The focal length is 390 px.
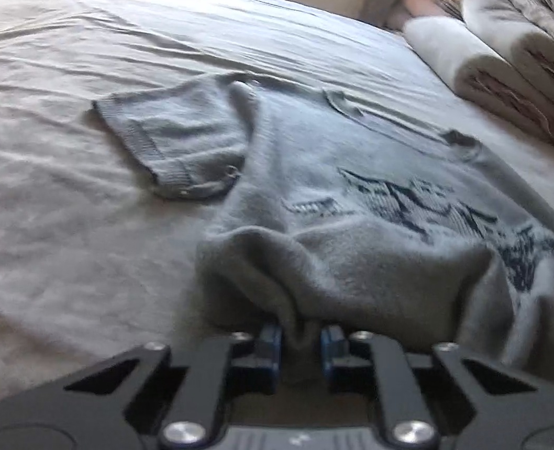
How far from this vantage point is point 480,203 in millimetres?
322

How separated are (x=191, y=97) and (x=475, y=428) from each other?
0.324 m

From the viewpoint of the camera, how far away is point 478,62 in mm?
682

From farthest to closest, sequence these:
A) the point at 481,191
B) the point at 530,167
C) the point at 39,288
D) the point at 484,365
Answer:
the point at 530,167
the point at 481,191
the point at 39,288
the point at 484,365

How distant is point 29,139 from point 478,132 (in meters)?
0.581

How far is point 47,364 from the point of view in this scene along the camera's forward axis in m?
0.117

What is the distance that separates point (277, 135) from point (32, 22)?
432mm

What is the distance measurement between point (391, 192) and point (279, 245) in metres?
0.162

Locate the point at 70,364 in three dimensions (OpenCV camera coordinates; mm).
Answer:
(-75, 50, 121)

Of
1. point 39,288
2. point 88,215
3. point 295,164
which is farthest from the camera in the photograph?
point 295,164

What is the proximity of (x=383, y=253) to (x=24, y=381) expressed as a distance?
0.150 metres

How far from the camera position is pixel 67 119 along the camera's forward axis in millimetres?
250

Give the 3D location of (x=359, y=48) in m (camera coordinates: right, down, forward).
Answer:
(0.181, -0.395, 0.797)

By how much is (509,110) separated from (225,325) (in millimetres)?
813

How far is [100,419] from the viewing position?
59mm

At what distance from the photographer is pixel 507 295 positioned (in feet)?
0.513

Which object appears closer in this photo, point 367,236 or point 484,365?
point 484,365

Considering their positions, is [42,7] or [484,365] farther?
[42,7]

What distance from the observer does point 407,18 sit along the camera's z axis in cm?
185.0

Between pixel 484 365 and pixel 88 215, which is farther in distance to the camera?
pixel 88 215

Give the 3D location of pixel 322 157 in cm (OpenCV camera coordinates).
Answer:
(3.5, -5.3, 30.1)

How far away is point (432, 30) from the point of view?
3.057 feet

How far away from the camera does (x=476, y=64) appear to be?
2.249 ft
